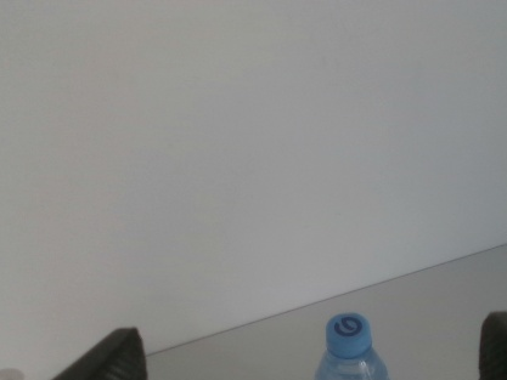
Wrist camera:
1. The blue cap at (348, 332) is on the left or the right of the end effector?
Right, that's it.
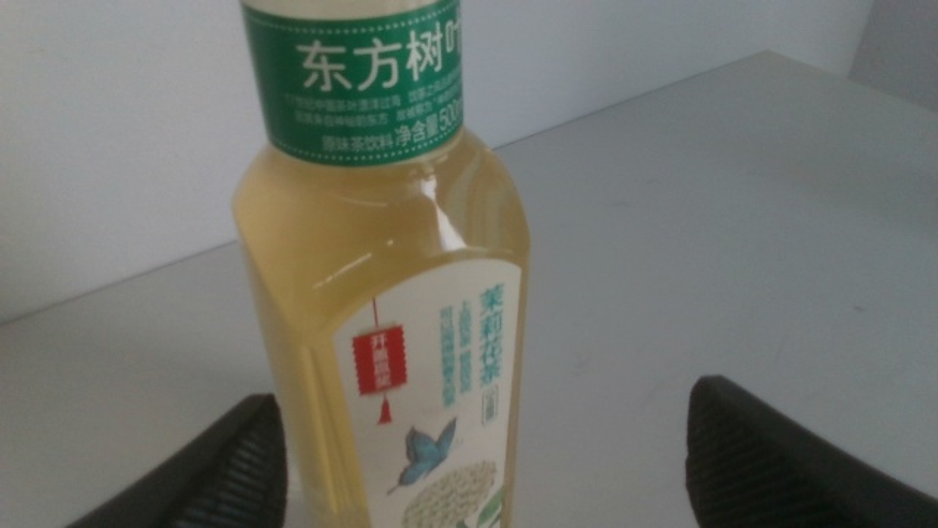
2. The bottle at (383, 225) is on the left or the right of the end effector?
Left, that's it.
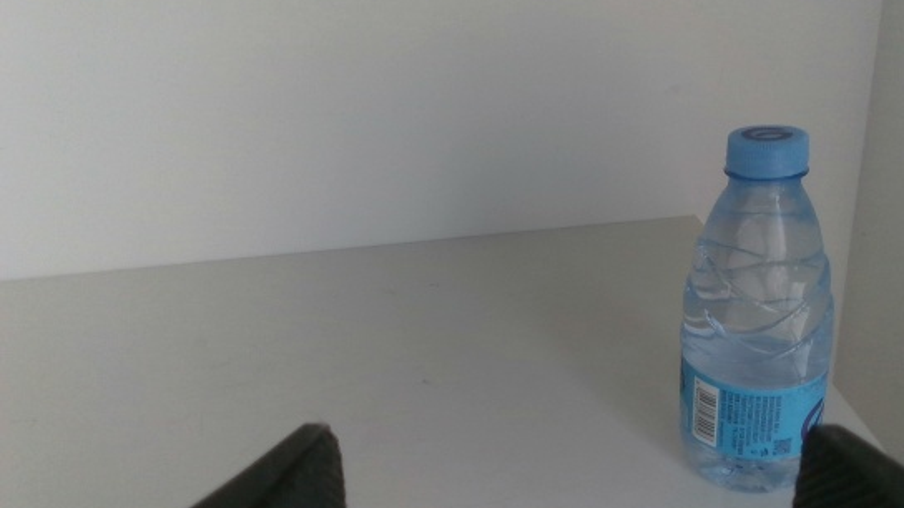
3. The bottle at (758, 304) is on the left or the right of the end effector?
Right, that's it.
